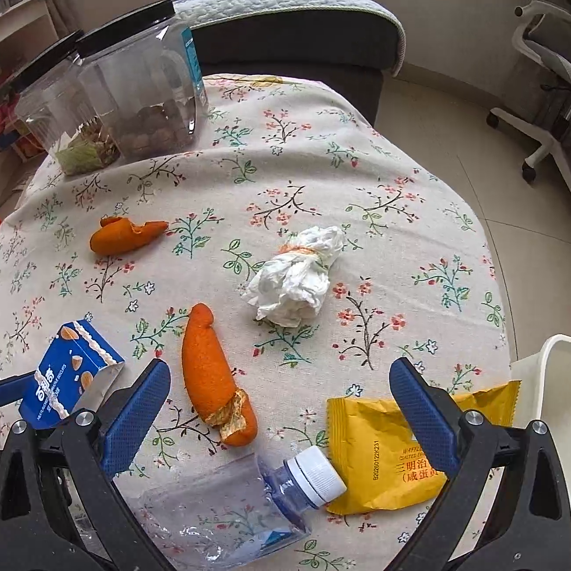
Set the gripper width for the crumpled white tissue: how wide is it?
0.038 m
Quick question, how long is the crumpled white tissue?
0.061 m
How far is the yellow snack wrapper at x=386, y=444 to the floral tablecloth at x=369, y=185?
0.197 m
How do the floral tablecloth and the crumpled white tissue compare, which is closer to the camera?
The crumpled white tissue
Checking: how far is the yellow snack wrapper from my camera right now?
0.127 m
